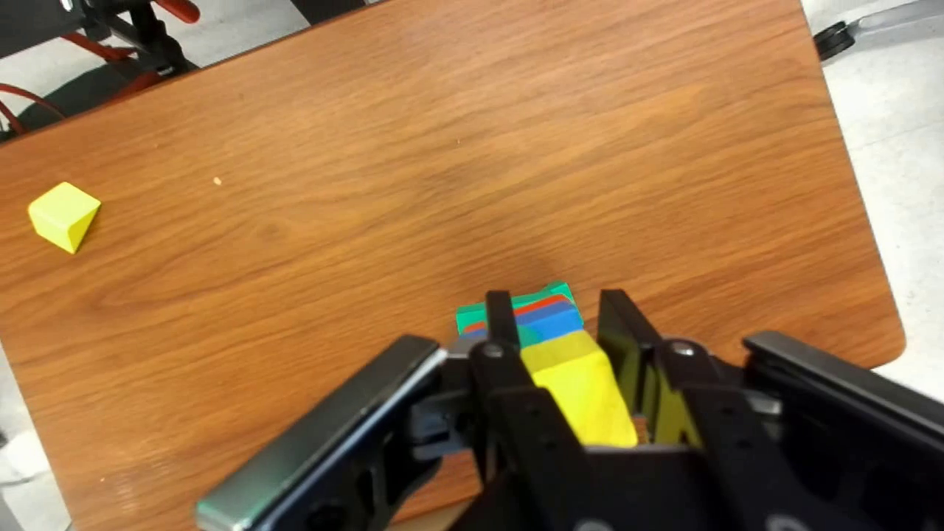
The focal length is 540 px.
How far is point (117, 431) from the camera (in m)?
0.382
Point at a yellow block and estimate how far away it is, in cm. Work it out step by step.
Position in the image: (63, 209)
Opposite edges: (46, 238), (76, 187)
Apparent size = √((76 − 46)² + (238 − 187)²) = 59 px
Real size ≈ 3.9 cm
Distance from the camera = focal length × real size ÷ apparent size = 540 × 3.9 ÷ 59 = 35.7 cm
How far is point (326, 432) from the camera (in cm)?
9.6
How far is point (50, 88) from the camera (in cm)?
104.6
